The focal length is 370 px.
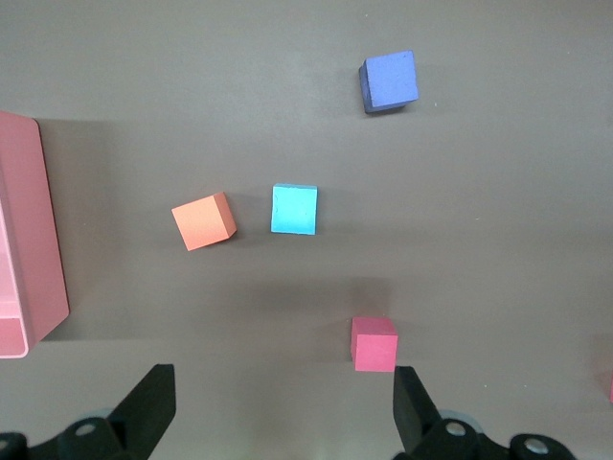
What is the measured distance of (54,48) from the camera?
1.638 feet

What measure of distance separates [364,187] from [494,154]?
7.63 inches

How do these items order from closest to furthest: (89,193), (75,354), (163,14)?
(163,14) → (89,193) → (75,354)

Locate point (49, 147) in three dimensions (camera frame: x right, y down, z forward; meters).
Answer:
(-0.373, -0.125, 0.527)

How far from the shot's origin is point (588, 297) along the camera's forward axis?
1.912 ft

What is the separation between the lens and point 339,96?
1.691 ft

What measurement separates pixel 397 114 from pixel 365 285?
25.6 centimetres

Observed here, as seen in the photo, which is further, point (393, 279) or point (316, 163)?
point (393, 279)

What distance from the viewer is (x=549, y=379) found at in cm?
61.4

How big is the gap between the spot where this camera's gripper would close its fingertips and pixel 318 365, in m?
0.466

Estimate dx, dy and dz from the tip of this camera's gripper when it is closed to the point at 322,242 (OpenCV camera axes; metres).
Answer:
(0.030, -0.049, 0.396)

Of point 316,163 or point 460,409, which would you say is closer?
point 316,163

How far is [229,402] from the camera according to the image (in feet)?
2.026

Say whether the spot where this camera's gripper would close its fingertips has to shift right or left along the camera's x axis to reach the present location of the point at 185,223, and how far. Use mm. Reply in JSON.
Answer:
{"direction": "left", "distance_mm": 153}

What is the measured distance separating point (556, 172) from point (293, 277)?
0.420 m

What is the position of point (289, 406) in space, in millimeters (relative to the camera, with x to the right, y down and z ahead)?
(-33, 290, 620)

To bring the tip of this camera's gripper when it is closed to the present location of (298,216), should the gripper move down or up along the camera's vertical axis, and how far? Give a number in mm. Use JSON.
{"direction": "up", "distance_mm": 86}

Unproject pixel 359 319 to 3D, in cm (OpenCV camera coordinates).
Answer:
(7.8, 13.3, 57.9)

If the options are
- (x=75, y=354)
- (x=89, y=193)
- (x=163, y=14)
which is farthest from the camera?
(x=75, y=354)

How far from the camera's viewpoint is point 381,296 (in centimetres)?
57.9

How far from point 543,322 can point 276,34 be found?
59.6 cm

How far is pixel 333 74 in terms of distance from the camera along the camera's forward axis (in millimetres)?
509

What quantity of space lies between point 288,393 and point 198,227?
320 millimetres

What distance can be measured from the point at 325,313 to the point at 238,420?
0.243 metres

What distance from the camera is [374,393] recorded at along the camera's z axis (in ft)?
2.022

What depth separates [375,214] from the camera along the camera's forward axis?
1.810 ft
